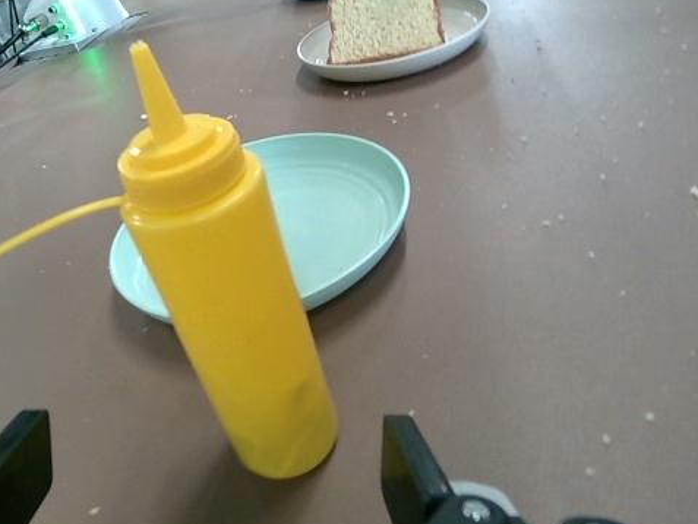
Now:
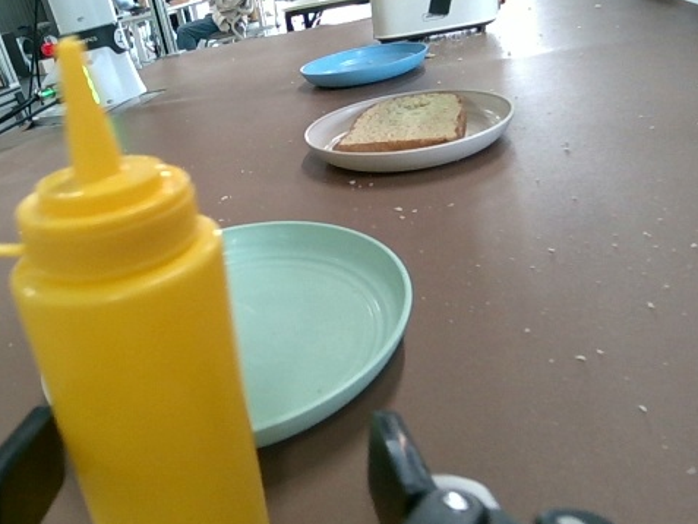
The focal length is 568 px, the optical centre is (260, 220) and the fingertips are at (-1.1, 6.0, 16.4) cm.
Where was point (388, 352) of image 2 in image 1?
[393, 234]
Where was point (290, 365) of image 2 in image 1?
[312, 251]
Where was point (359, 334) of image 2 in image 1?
[367, 223]
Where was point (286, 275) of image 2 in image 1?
[299, 181]
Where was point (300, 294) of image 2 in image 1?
[314, 195]
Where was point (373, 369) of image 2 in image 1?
[382, 249]
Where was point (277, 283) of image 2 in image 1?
[292, 188]
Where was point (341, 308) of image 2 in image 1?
[350, 203]
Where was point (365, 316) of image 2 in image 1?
[371, 208]
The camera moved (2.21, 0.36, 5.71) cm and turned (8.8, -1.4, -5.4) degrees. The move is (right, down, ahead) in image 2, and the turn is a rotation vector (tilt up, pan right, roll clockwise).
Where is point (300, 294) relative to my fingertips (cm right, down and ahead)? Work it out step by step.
In image 1: (314, 195)
Lens distortion: small
With the camera's turn undone = (314, 195) rotated by (-8.8, 1.4, 5.4) degrees = (326, 288)
Parallax in x = 326 - 300 = 26 px
Pixels from centre = 326 - 260 = 66 px
Depth = (focal length · move right - pixels from centre · move ahead) / parallax = (568 · 2.21 - 66 · 5.71) / 26 = (1255.28 - 376.86) / 26 = 878.42 / 26 = 33.8 cm
Right of the camera = (x - centre x) · depth / focal length = (300 - 260) · 33.8 / 568 = 2.4 cm
Down from the camera = (y - centre y) · depth / focal length = (294 - 220) · 33.8 / 568 = 4.4 cm
Offset = (right, down, depth) - fingertips = (2.4, 4.4, 33.8) - (-1.1, 6.0, 16.4) = (3.5, -1.6, 17.4) cm
Is that point where the fingertips would close? no
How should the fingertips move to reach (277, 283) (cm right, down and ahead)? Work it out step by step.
In image 1: (292, 188)
Lens distortion: small
With the camera's turn undone = (292, 188) rotated by (-8.8, 1.4, 5.4) degrees = (305, 279)
Parallax in x = 305 - 277 = 28 px
Pixels from centre = 305 - 260 = 45 px
Depth = (focal length · move right - pixels from centre · move ahead) / parallax = (568 · 2.21 - 45 · 5.71) / 28 = (1255.28 - 256.95) / 28 = 998.33 / 28 = 35.7 cm
Right of the camera = (x - centre x) · depth / focal length = (277 - 260) · 35.7 / 568 = 1.1 cm
Down from the camera = (y - centre y) · depth / focal length = (283 - 220) · 35.7 / 568 = 4.0 cm
Offset = (right, down, depth) - fingertips = (1.1, 4.0, 35.7) - (-1.1, 6.0, 16.4) = (2.2, -2.0, 19.3) cm
Is that point where the fingertips would close? no
